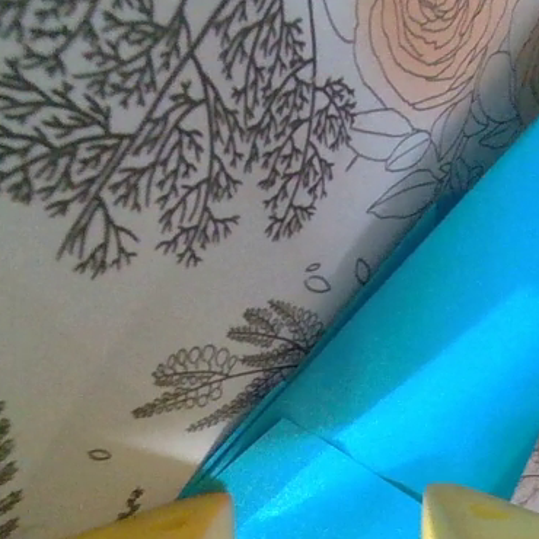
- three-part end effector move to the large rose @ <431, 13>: 2 centimeters to the right, 7 centimeters up, 2 centimeters forward
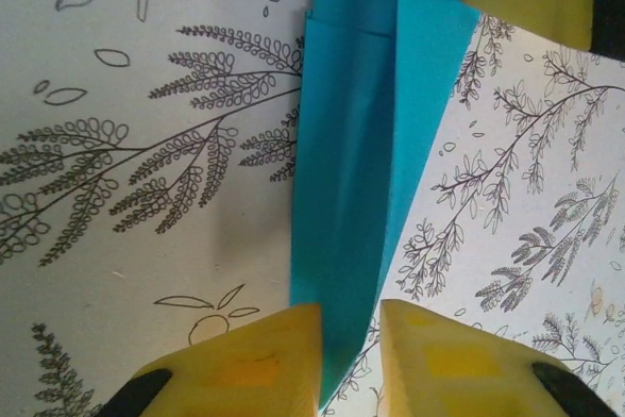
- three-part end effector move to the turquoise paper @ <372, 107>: 0 centimeters to the right, 4 centimeters up, 2 centimeters forward
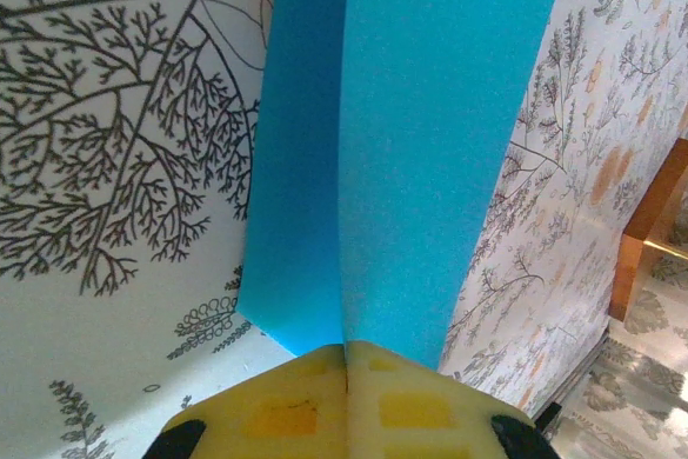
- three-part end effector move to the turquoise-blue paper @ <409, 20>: 1 centimeter to the right, 6 centimeters up, 2 centimeters forward
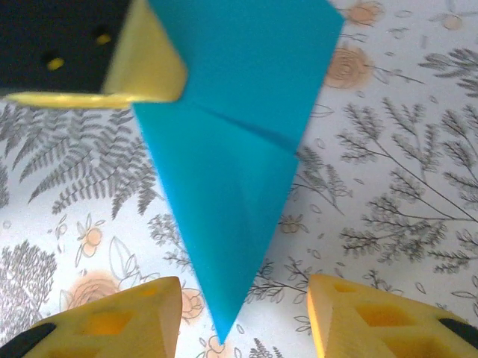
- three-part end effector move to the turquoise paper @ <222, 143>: 1 centimeter to the left, 3 centimeters up, 7 centimeters forward
